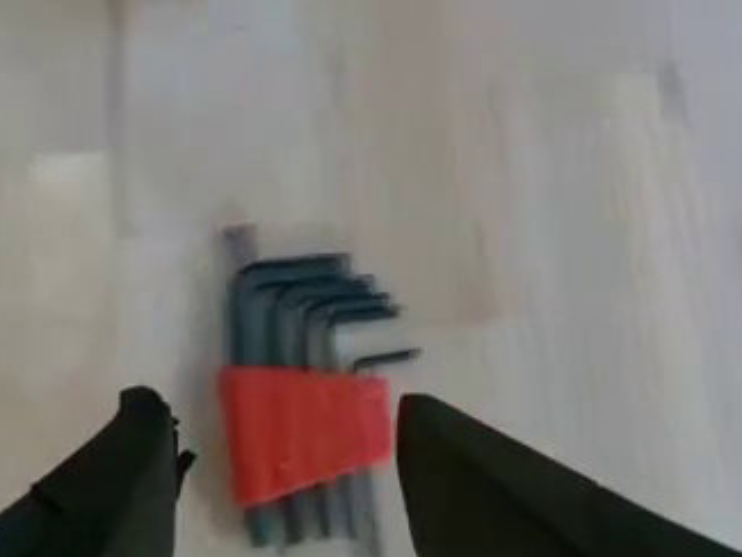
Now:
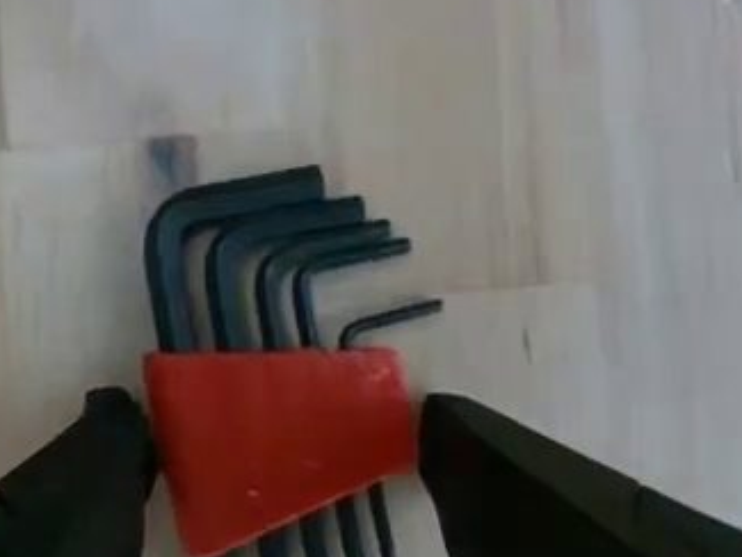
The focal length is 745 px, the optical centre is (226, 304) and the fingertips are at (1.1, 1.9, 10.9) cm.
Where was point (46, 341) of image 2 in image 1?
[155, 365]
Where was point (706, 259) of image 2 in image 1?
[592, 306]
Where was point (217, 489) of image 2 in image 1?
[260, 459]
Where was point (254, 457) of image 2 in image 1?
[286, 440]
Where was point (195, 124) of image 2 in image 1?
[255, 217]
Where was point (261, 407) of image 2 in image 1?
[291, 406]
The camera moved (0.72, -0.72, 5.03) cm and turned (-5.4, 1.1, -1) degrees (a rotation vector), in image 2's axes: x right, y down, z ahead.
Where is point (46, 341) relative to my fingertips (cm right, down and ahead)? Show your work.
Same point in image 1: (155, 365)
Lens distortion: small
Without the rotation = (155, 365) rotated by (5.4, -1.1, 1) degrees = (140, 293)
Shift in x = 140 - 46 = 94 px
Pixels from centre = 140 - 226 = -86 px
Depth = (focal length · move right - pixels from centre · move ahead) / shift = (745 · 0.72 - (-86) · 5.03) / 94 = (536.4 - (-432.58)) / 94 = 968.98 / 94 = 10.3 cm
Right of the camera = (x - centre x) · depth / focal length = (46 - 226) · 10.3 / 745 = -2.5 cm
Down from the camera = (y - centre y) · depth / focal length = (341 - 304) · 10.3 / 745 = 0.5 cm
From the fingertips = (right, down, depth) - fingertips = (-2.5, 0.5, 10.3) - (1.1, 1.9, 10.9) = (-3.6, -1.4, -0.6) cm
Between the fingers? maybe
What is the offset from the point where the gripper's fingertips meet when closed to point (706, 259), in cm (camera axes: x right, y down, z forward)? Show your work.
Same point in image 1: (592, 306)
Lens distortion: small
Without the rotation = (592, 306) rotated by (5.4, -1.1, 1) degrees = (576, 242)
Shift in x = 576 - 706 = -130 px
Pixels from centre = 576 - 226 = 350 px
Depth = (focal length · move right - pixels from centre · move ahead) / shift = (745 · 0.72 - 350 · 5.03) / (-130) = (536.4 - 1760.5) / (-130) = -1224.1 / (-130) = 9.4 cm
Right of the camera = (x - centre x) · depth / focal length = (706 - 226) · 9.4 / 745 = 6.1 cm
Down from the camera = (y - centre y) · depth / focal length = (259 - 304) · 9.4 / 745 = -0.6 cm
From the fingertips = (right, down, depth) - fingertips = (6.1, -0.6, 9.4) - (1.1, 1.9, 10.9) = (5.0, -2.5, -1.5) cm
Between the fingers? no
